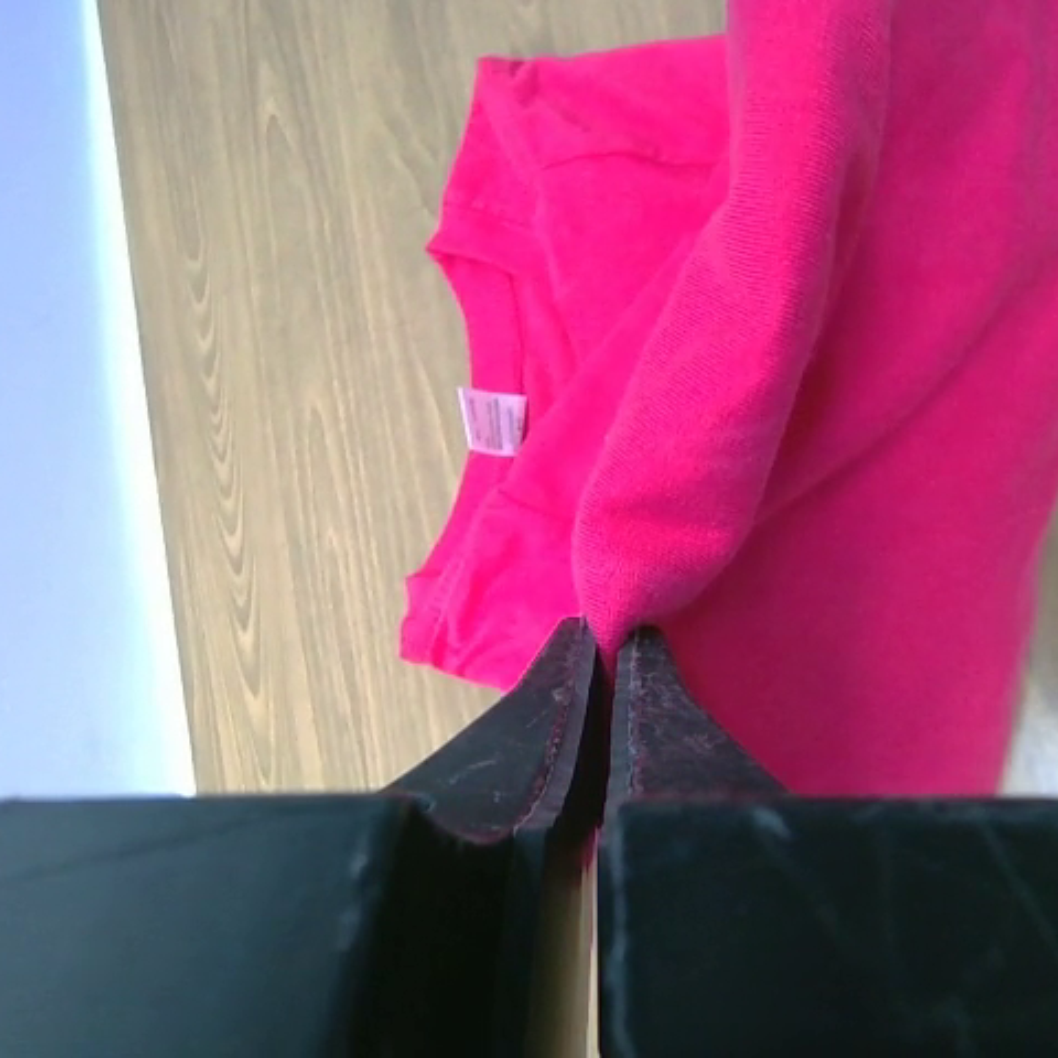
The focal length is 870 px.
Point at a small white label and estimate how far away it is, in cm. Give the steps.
Position in the image: (492, 417)
Opposite edges: (487, 452), (493, 393)
Size in the image = sqrt((493 - 487)^2 + (452 - 393)^2) = 59 px
Real size ≈ 2.4 cm
Distance = focal length * real size / size in the image = 870 * 2.4 / 59 = 35.4 cm
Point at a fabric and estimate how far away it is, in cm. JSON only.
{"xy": [790, 265], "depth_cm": 12.2}
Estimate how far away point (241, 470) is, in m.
0.453
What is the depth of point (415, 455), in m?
0.392
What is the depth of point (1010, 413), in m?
0.202
